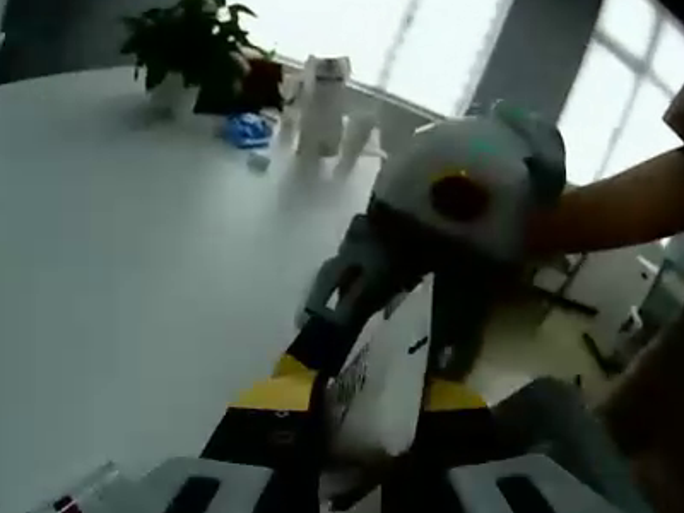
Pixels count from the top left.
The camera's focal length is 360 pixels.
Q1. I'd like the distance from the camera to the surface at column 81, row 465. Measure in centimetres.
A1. 17.3 centimetres

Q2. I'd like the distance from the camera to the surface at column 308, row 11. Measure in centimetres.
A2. 184.2 centimetres

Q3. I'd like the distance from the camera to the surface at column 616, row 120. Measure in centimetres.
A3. 191.5 centimetres

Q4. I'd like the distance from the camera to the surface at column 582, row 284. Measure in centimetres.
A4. 246.7 centimetres

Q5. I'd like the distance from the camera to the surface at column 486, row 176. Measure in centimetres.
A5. 14.0 centimetres

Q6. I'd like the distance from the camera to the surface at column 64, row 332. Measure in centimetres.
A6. 25.3 centimetres

